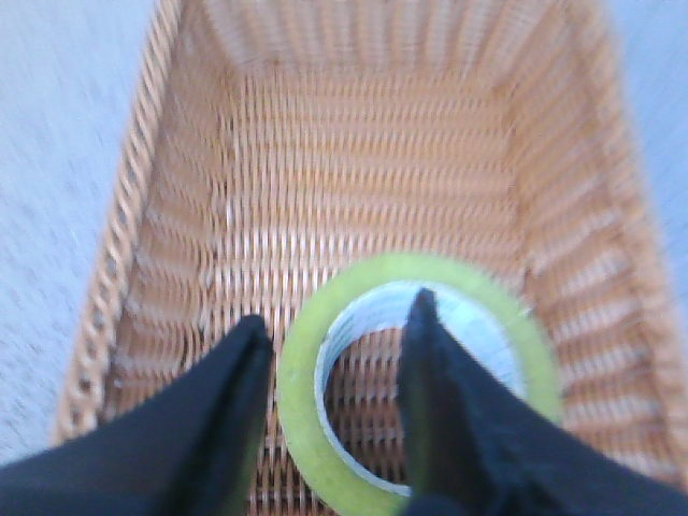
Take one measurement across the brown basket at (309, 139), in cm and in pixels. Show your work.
Actual size ≈ 24.0 cm
Opposite edges: (113, 205), (655, 244)
Size in the image = sqrt((655 - 113)^2 + (244 - 205)^2) = 543 px
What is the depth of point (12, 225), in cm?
30.2
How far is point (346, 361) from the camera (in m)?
0.264
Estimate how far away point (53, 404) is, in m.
0.260
